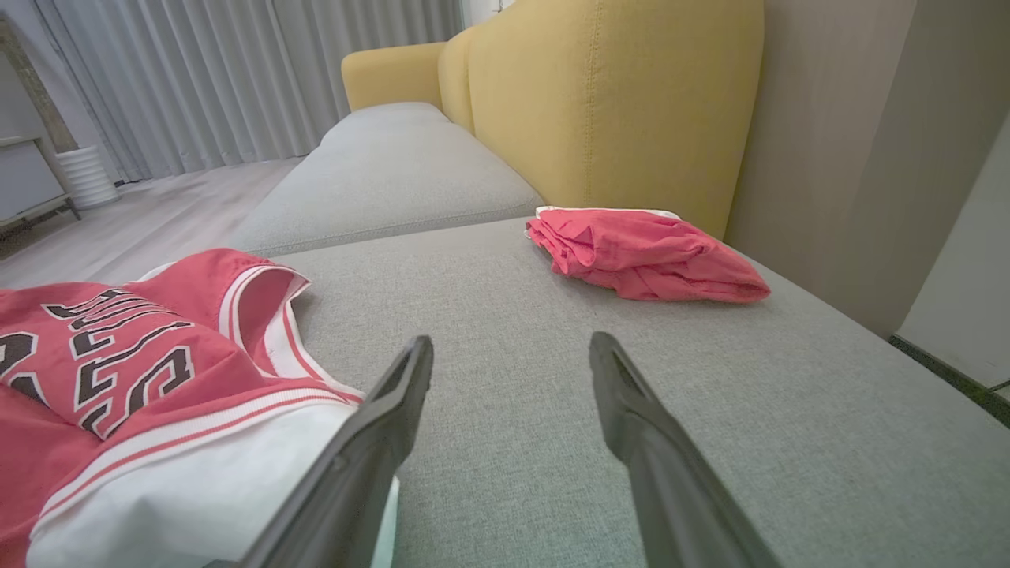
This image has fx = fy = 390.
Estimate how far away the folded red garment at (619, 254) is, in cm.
29.1
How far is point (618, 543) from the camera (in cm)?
16.2
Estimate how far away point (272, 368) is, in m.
0.252
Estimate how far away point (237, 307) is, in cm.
26.9
